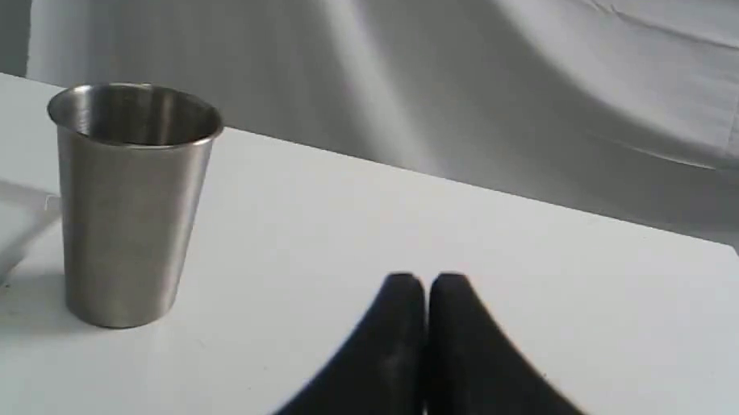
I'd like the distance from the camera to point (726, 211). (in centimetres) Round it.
146 centimetres
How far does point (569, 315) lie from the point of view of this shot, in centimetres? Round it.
55 centimetres
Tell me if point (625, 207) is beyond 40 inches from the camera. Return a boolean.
True
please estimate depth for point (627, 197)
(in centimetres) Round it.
146 centimetres
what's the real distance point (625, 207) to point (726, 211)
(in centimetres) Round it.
21 centimetres
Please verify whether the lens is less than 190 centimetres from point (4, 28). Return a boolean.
True
